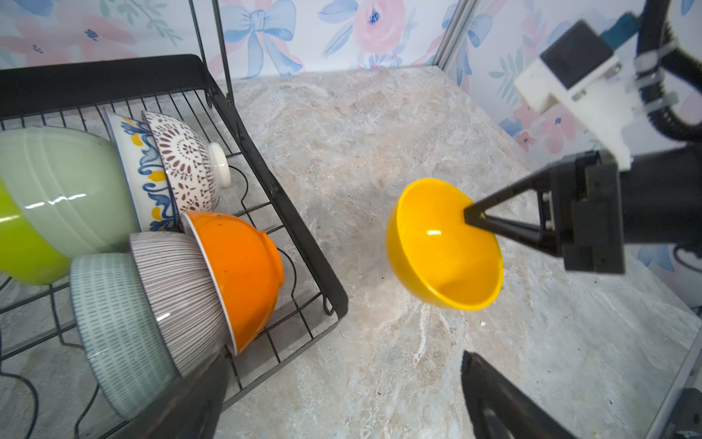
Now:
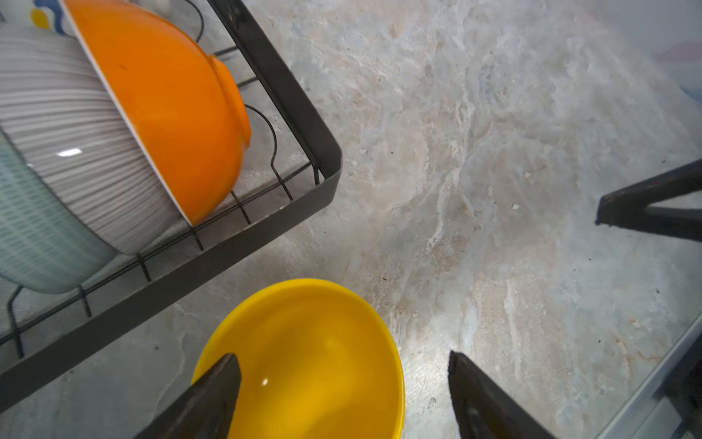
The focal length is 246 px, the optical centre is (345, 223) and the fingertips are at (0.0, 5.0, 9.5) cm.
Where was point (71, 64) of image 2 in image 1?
[184, 249]
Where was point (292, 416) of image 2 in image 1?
out of view
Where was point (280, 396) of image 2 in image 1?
out of view
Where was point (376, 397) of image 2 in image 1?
out of view
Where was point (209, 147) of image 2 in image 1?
[261, 303]
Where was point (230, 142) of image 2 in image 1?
[271, 291]
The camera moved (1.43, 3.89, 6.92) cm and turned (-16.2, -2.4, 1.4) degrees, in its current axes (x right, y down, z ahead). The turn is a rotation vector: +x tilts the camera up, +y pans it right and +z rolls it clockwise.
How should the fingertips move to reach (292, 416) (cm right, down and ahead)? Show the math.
Same point in image 1: out of view, so can't triangulate
Depth by eye ≈ 16.0 cm
Right of the camera ≈ -3.5 cm
Down from the camera ≈ 11.8 cm
From the fingertips = (right, down, depth) - fingertips = (-3.5, 11.8, 16.0) - (0.0, 5.0, 9.5) = (-3.5, 6.8, 6.5) cm
Would the fingertips close on that exact spot? no
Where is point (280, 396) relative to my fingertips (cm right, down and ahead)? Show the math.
Same point in image 1: out of view, so can't triangulate
Depth by eye ≈ 16.0 cm
Right of the camera ≈ -4.3 cm
Down from the camera ≈ 10.6 cm
From the fingertips = (right, down, depth) - fingertips = (-4.3, 10.6, 16.0) - (0.0, 5.0, 9.5) = (-4.3, 5.6, 6.5) cm
Would the fingertips close on that exact spot? no
